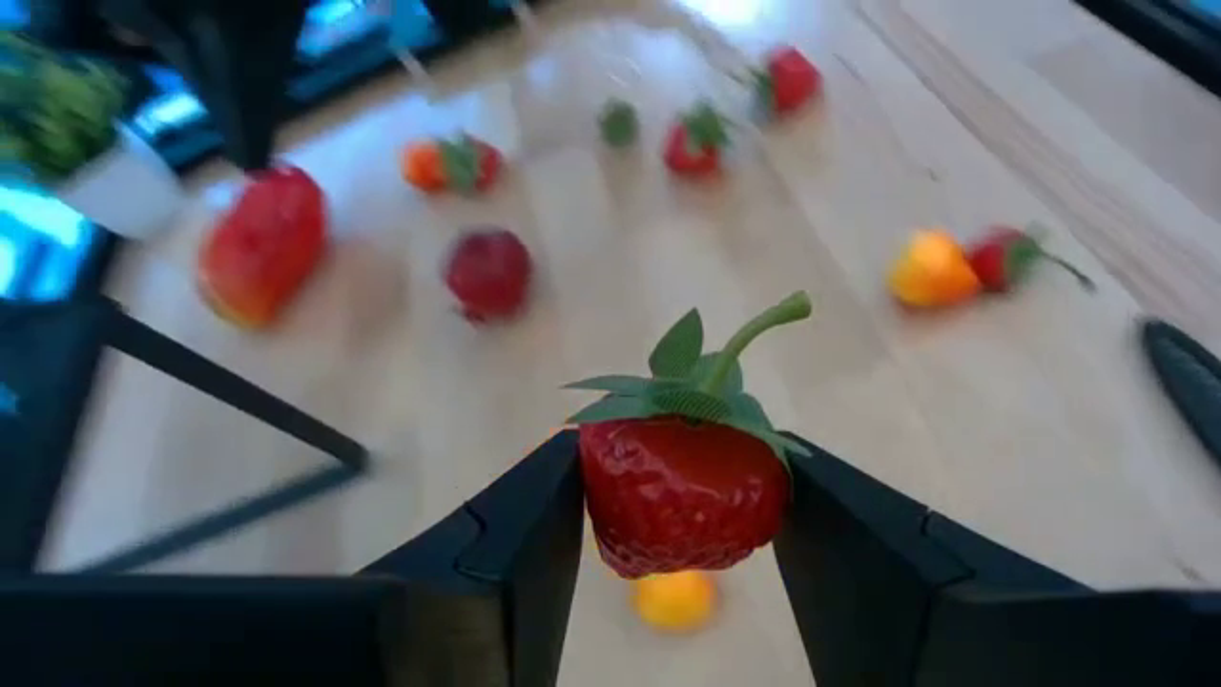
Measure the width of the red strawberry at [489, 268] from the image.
Around 4.6 centimetres
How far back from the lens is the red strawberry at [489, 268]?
Around 32.9 centimetres
